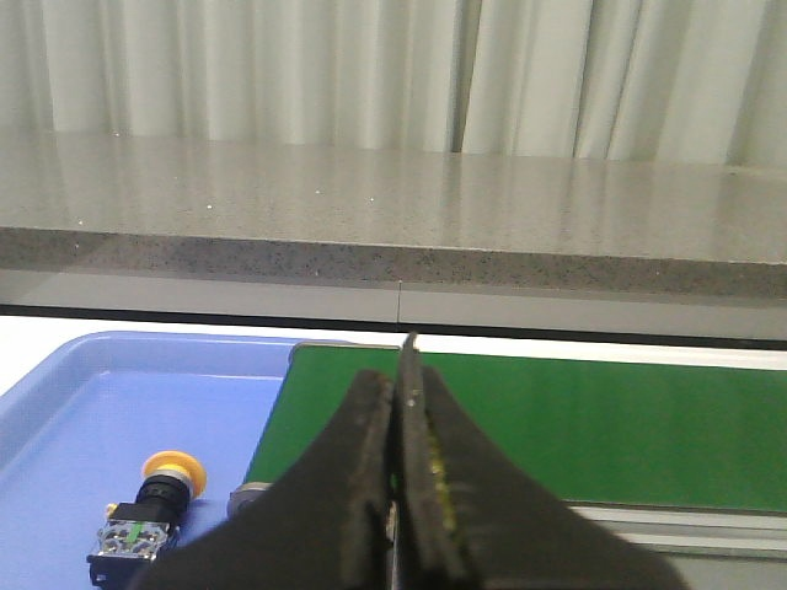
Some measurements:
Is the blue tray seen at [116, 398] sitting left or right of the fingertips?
left

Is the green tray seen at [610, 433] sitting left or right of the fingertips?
right

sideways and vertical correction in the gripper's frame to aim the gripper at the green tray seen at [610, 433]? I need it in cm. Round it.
right 13; down 14

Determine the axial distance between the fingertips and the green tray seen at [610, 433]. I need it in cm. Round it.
20

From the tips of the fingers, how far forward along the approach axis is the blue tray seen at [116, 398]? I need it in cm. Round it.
33

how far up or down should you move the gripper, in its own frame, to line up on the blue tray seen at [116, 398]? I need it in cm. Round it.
down 19

